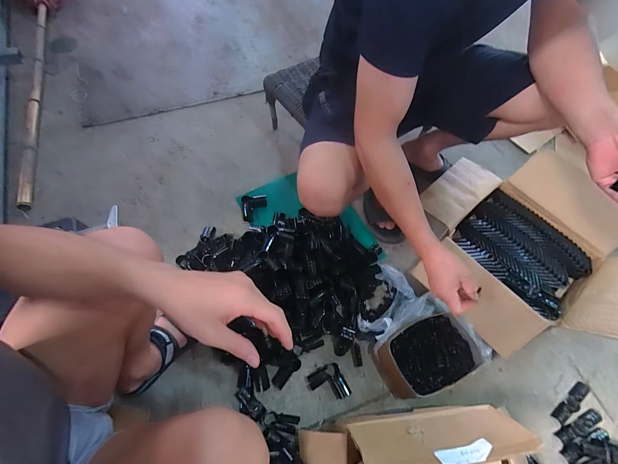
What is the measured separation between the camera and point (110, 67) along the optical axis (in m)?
1.16

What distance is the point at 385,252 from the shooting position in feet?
2.93

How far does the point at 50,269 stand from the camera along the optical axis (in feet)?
1.03

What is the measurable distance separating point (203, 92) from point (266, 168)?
1.410 ft

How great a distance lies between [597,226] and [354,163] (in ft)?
2.31

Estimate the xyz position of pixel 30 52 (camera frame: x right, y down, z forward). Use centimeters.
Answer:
(-104.8, -67.9, 109.8)

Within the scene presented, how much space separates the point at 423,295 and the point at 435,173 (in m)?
0.39

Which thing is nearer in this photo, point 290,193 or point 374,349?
point 374,349

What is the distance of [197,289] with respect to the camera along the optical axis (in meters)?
0.31

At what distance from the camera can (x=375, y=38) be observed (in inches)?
23.20

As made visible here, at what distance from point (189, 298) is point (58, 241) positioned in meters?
0.18

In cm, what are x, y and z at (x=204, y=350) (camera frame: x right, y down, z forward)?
(-25.4, 28.9, 71.0)

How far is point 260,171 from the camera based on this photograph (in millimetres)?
1000

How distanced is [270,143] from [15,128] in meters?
0.87

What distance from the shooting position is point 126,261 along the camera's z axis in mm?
332

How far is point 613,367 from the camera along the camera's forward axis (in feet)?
2.50

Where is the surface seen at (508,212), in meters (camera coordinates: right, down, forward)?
(0.579, -0.056, 0.843)

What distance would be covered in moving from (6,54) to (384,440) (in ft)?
5.41

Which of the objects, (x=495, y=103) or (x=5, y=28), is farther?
(x=5, y=28)

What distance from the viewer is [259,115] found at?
111.5 centimetres

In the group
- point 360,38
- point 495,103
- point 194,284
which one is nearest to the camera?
point 194,284

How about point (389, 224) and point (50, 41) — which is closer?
point (389, 224)

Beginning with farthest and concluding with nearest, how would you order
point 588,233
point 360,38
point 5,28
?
point 5,28
point 588,233
point 360,38
